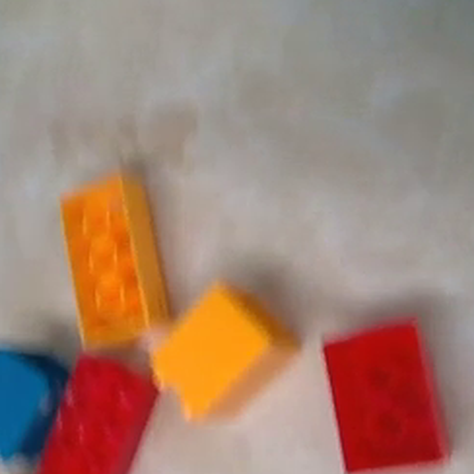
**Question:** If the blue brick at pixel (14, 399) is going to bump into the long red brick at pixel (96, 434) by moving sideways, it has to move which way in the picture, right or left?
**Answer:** right

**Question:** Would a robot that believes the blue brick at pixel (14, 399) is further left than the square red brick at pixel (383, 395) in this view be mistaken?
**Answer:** no

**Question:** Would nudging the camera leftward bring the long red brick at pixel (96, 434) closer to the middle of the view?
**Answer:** yes

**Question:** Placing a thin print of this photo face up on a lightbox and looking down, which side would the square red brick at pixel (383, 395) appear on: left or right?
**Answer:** right

